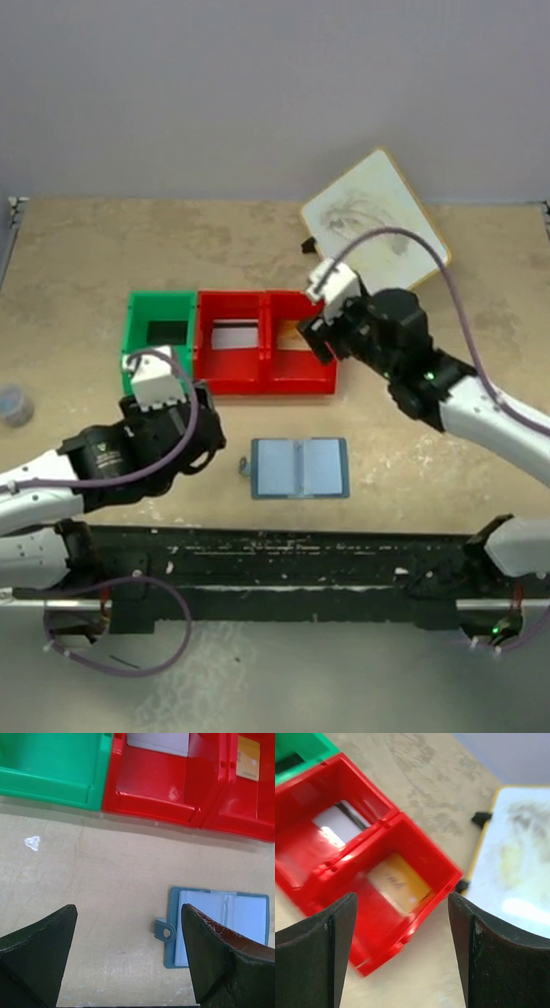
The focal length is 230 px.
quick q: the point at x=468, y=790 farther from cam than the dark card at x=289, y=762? yep
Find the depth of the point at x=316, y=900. approximately 261 mm
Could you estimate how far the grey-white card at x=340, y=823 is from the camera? approximately 349 mm
